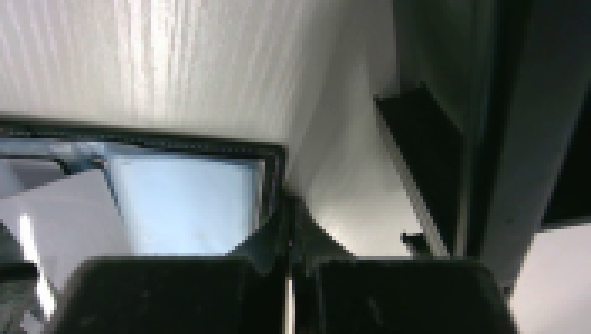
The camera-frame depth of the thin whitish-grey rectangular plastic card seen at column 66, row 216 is 132 mm.
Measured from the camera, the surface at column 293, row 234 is 99 mm away.
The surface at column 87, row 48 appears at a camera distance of 101 mm.
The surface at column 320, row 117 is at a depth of 121 mm.
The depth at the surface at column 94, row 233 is 139 mm.
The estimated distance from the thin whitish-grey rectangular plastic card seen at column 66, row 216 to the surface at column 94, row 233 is 14 mm.
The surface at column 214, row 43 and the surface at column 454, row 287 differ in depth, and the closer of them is the surface at column 454, row 287.
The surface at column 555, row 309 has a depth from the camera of 238 mm.
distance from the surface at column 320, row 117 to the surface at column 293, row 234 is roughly 49 mm
